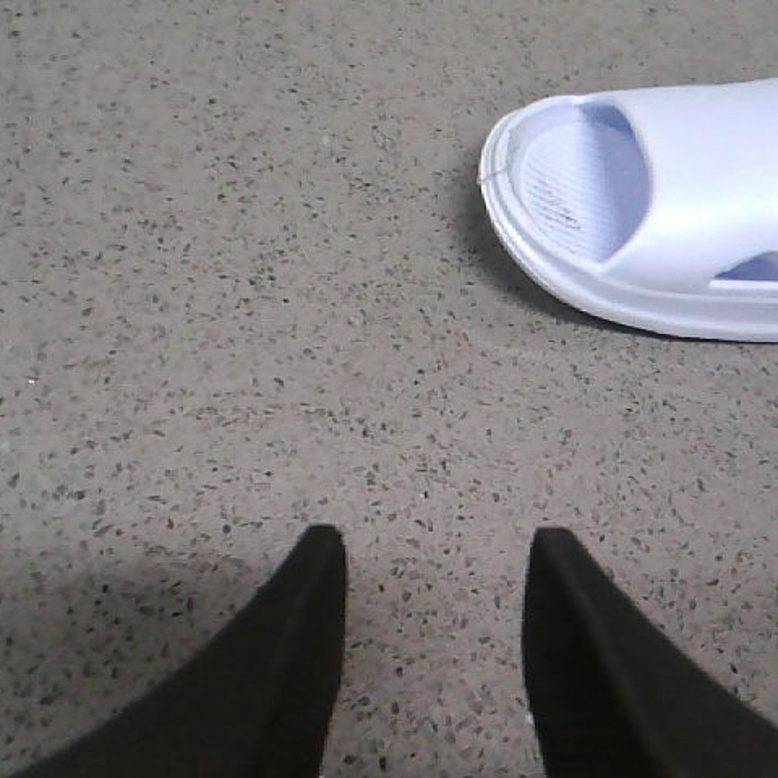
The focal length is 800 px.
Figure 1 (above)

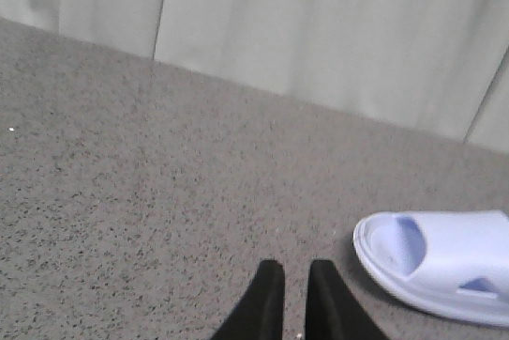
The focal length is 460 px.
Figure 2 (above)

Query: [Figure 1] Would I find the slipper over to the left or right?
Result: Right.
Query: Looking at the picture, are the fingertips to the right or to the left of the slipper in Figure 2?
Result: Left.
